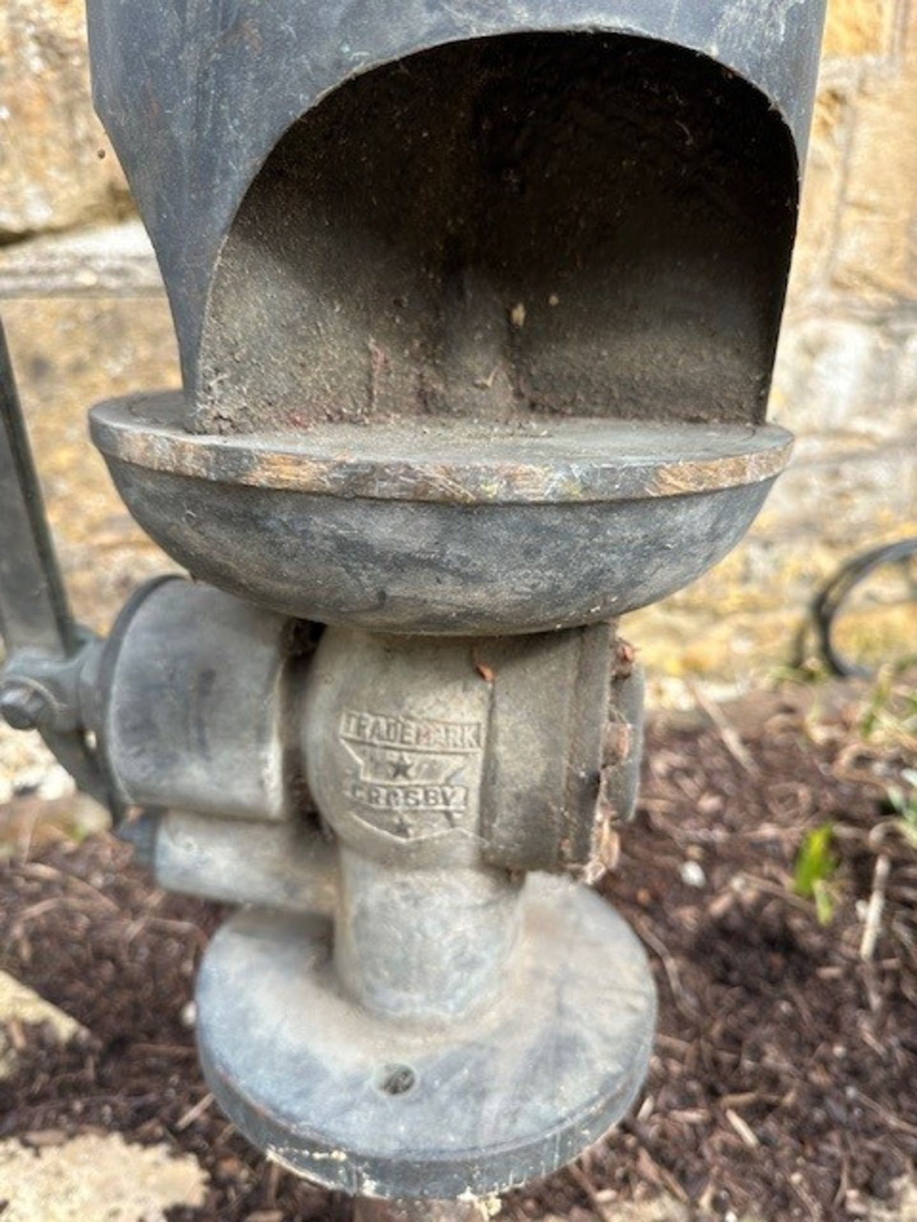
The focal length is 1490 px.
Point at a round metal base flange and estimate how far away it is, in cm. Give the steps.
Location: (428, 1078)
Endpoints: (204, 1067), (648, 1041)
Apparent size = √((648 − 204)² + (1067 − 1041)²) = 445 px
True size ≈ 12.3 cm
Distance from the camera = focal length × true size ÷ apparent size = 1490 × 12.3 ÷ 445 = 41.2 cm
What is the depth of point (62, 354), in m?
0.536
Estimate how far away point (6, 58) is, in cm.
48.9
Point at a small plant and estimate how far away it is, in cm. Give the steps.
Location: (817, 870)
Endpoints: (816, 827), (819, 924)
Apparent size = √((819 − 816)² + (924 − 827)²) = 97 px
True size ≈ 3.6 cm
Distance from the camera = focal length × true size ÷ apparent size = 1490 × 3.6 ÷ 97 = 55.3 cm
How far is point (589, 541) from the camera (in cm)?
31.4
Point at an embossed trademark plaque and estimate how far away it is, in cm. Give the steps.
Location: (412, 771)
Endpoints: (340, 739), (477, 793)
Apparent size = √((477 − 340)² + (793 − 739)²) = 147 px
True size ≈ 3.8 cm
Distance from the camera = focal length × true size ÷ apparent size = 1490 × 3.8 ÷ 147 = 38.5 cm
